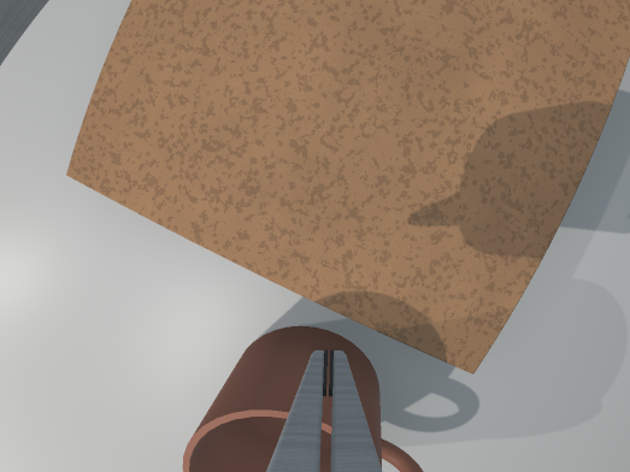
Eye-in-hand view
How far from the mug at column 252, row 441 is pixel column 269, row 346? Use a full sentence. The straight-line distance between pixel column 269, row 346 and the mug at column 252, row 441 is 2.6 inches.
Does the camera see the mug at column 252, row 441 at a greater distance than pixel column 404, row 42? yes
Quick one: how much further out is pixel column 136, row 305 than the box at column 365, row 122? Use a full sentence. Pixel column 136, row 305 is farther from the camera than the box at column 365, row 122 by 2.2 inches.
